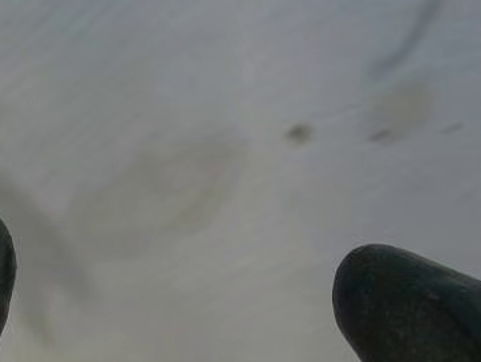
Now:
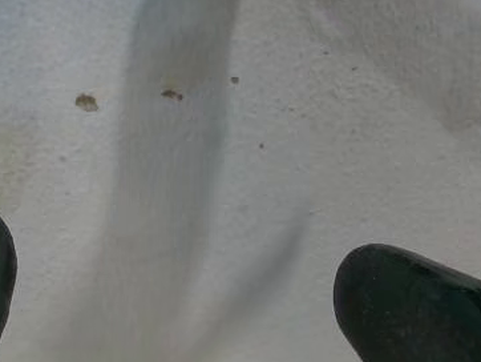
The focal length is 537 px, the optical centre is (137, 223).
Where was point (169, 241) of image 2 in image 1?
hidden
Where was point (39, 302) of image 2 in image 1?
[207, 321]
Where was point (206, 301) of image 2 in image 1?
hidden
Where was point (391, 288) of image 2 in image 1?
on the gripper
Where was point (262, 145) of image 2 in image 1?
[464, 197]
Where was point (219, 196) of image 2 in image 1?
[409, 243]
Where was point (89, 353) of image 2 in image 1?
out of view
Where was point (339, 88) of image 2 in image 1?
out of view
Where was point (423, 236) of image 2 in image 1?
out of view
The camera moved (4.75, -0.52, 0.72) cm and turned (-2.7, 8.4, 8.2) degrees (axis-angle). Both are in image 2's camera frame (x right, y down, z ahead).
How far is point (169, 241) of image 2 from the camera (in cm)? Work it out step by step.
In image 1: hidden, so can't triangulate
Estimated depth ≈ 25.1 cm
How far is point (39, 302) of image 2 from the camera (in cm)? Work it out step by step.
In image 1: (207, 321)
Lens distortion: small
Corrected for the turn = (207, 321) rotated by (2.7, -8.4, -8.2) degrees = (139, 289)
Parallax in x = 139 - 39 = 100 px
Pixels from centre = 139 - 137 = 2 px
Depth = (focal length × move right - pixels from centre × move ahead) / parallax = (537 × 4.75 - 2 × 0.72) / 100 = (2550.75 - 1.44) / 100 = 2549.31 / 100 = 25.5 cm
